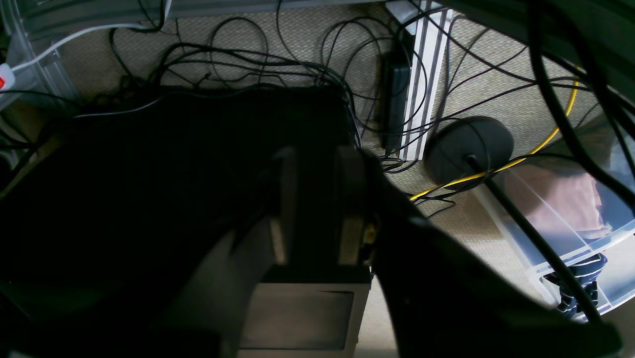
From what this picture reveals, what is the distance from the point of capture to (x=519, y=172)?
2.457 ft

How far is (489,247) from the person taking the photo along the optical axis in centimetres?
86.9

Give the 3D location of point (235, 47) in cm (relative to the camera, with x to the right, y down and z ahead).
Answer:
(-16.9, -27.2, 56.4)

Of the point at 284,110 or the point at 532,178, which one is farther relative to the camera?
the point at 532,178

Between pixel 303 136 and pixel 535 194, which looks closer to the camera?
pixel 303 136

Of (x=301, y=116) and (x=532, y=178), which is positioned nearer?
(x=301, y=116)

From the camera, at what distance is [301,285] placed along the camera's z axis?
9.69 inches

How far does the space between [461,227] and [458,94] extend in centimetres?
41.9

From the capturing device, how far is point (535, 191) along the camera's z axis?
0.700 m

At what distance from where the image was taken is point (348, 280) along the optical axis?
24.5 centimetres

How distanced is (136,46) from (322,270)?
0.613 meters

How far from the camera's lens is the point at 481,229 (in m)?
0.825

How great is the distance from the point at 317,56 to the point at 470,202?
22.87 inches

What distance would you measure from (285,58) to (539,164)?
0.736 metres

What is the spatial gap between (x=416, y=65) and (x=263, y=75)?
324 mm

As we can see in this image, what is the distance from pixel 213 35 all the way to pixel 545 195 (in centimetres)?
87.7

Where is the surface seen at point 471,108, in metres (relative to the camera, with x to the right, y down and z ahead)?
(0.370, -0.168, 0.640)

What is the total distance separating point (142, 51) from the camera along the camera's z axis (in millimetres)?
574

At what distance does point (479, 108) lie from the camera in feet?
2.093

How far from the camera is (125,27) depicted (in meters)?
0.546

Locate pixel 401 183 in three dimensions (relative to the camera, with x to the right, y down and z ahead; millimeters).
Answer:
(237, 13, 754)
